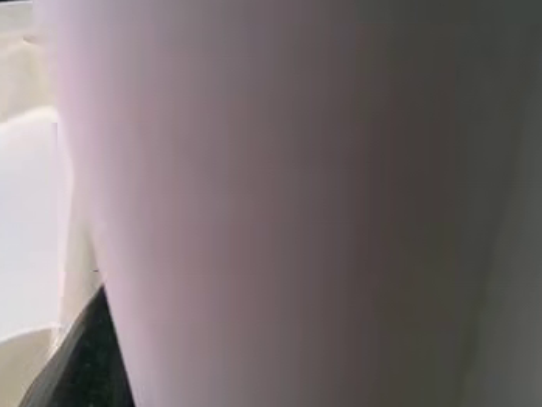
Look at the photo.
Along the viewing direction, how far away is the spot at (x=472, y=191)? The spot at (x=472, y=191) sits about 48 mm away.
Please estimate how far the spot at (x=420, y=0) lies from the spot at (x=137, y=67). Roughly 21 mm.
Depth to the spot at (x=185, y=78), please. About 46 mm from the camera.
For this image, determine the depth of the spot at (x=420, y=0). Its depth is about 40 mm.
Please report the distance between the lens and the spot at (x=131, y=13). It's roughly 45 mm from the lens.
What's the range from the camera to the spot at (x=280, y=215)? Somewhere near 48 mm.
